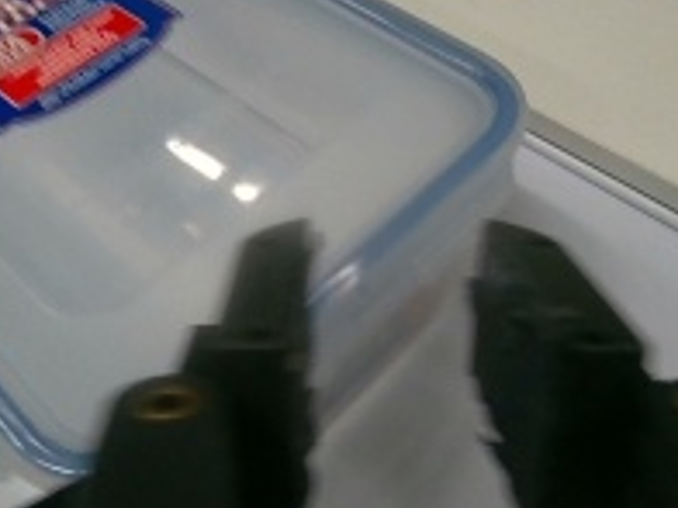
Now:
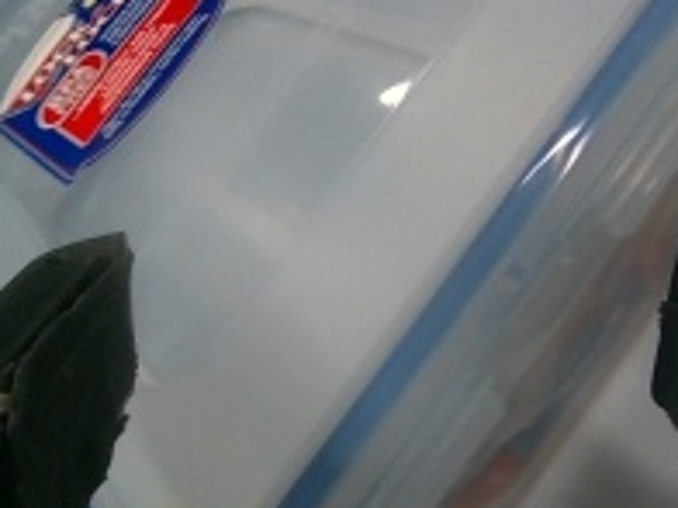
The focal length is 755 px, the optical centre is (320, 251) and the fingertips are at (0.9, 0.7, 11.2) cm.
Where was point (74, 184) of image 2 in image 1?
[5, 137]
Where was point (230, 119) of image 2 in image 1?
[160, 131]
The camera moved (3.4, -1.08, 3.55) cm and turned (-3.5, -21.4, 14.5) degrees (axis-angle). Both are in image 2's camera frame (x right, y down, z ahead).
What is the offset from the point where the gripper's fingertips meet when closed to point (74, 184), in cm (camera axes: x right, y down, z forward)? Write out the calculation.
Match in image 1: (5, 137)
Lens distortion: small
With the camera's turn undone = (5, 137) rotated by (3.5, 21.4, -14.5) degrees = (277, 143)
Parallax in x = 277 − 74 = 203 px
Pixels from centre = 277 − 320 = -43 px
Depth = (focal length × move right − pixels from centre × move ahead) / parallax = (755 × 3.4 − (-43) × 3.55) / 203 = (2567 − (-152.65)) / 203 = 2719.65 / 203 = 13.4 cm
Right of the camera = (x − centre x) × depth / focal length = (74 − 320) × 13.4 / 755 = -4.4 cm
Down from the camera = (y − centre y) × depth / focal length = (184 − 251) × 13.4 / 755 = -1.2 cm
Offset = (right, down, depth) − fingertips = (-4.4, -1.2, 13.4) − (0.9, 0.7, 11.2) = (-5.3, -1.9, 2.2) cm
If I closed now, would that point be between the fingertips? no
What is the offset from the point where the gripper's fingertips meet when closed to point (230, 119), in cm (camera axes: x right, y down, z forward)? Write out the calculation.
Match in image 1: (160, 131)
Lens distortion: small
With the camera's turn undone = (160, 131) rotated by (3.5, 21.4, -14.5) degrees = (411, 94)
Parallax in x = 411 − 230 = 181 px
Pixels from centre = 411 − 320 = 91 px
Depth = (focal length × move right − pixels from centre × move ahead) / parallax = (755 × 3.4 − 91 × 3.55) / 181 = (2567 − 323.05) / 181 = 2243.95 / 181 = 12.4 cm
Right of the camera = (x − centre x) × depth / focal length = (230 − 320) × 12.4 / 755 = -1.5 cm
Down from the camera = (y − centre y) × depth / focal length = (119 − 251) × 12.4 / 755 = -2.2 cm
Offset = (right, down, depth) − fingertips = (-1.5, -2.2, 12.4) − (0.9, 0.7, 11.2) = (-2.4, -2.9, 1.2) cm
If I closed now, would that point be between the fingertips? no
